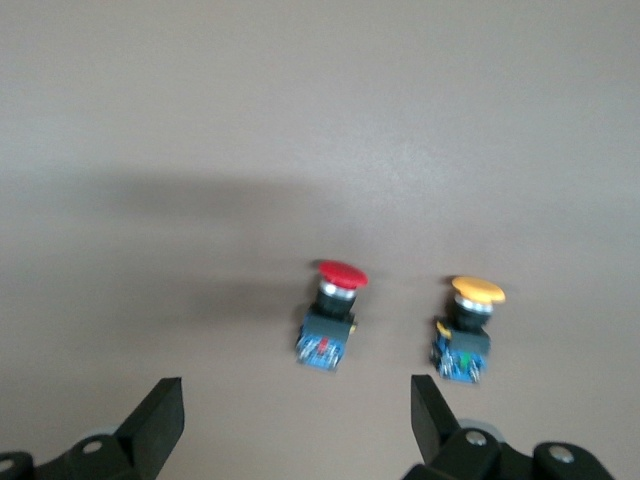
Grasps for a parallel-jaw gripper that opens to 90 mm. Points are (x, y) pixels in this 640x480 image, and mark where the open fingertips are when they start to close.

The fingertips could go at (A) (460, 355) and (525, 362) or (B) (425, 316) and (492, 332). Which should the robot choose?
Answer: B

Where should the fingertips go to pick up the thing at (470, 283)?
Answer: [[425, 319], [492, 328]]

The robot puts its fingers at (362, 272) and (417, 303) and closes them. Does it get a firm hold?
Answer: No

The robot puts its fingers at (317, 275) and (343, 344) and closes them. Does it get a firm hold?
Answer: No

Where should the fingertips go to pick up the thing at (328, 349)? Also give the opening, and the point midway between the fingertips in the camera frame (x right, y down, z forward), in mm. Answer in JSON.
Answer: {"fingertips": [[294, 299], [366, 321]], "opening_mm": 60, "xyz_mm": [7, 54, 304]}

